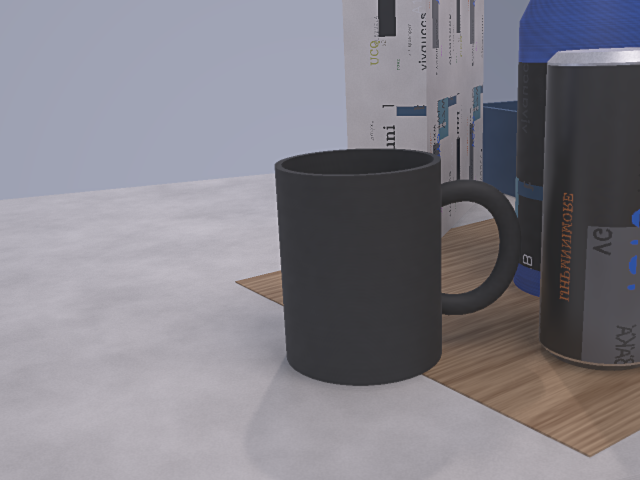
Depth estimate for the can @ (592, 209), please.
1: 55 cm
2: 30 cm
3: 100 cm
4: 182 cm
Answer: 2
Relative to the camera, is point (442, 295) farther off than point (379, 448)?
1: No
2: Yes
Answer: 2
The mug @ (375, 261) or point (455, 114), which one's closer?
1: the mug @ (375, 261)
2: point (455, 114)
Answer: 1
